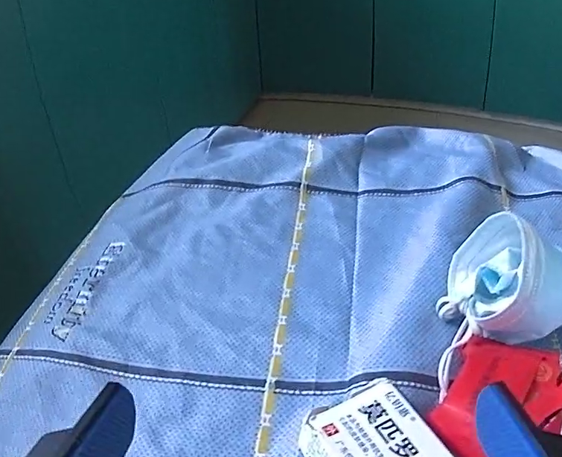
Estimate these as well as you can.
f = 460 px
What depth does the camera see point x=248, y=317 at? 24.6 centimeters.
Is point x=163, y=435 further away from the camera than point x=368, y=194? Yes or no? No.
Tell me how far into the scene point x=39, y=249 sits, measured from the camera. 67.5 centimeters.
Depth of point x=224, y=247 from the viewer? 29.3 centimeters.
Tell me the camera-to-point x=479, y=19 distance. 135.1 centimeters.
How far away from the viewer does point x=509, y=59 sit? 140.2 centimeters.
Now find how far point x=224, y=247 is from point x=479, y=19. 147.1 centimeters.
